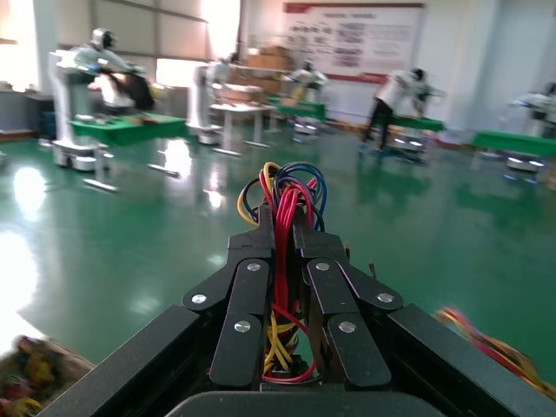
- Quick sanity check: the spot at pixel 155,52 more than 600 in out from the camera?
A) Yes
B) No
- B)
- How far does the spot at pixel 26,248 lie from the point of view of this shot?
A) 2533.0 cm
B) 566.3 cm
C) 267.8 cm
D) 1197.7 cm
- C)
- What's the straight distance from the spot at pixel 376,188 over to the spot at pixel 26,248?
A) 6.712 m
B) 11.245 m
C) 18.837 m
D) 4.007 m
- D)
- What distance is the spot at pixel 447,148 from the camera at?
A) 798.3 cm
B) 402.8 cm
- A)
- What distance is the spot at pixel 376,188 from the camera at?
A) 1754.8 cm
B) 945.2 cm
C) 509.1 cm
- C)
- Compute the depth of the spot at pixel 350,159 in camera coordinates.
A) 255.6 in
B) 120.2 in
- A)
